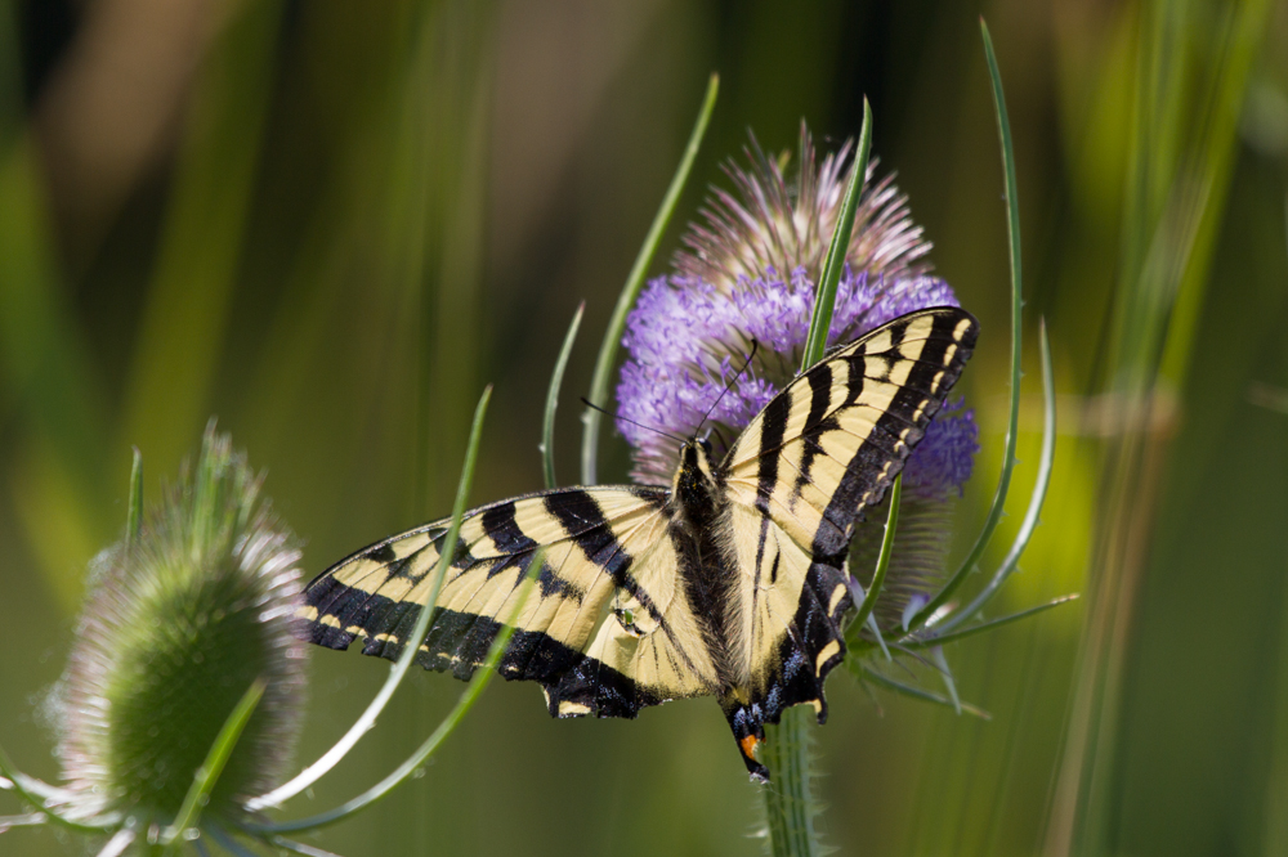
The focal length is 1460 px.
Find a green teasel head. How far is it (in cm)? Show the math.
Location: (187, 649)
Edges: (137, 826), (237, 456)
Apparent size = √((237 - 137)² + (826 - 456)²) = 383 px
Actual size ≈ 4.6 cm
Distance from the camera = focal length · actual size / apparent size = 1460 · 4.6 / 383 = 17.5 cm
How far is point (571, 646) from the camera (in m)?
0.19
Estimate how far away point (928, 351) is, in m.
0.17
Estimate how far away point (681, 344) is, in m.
0.19
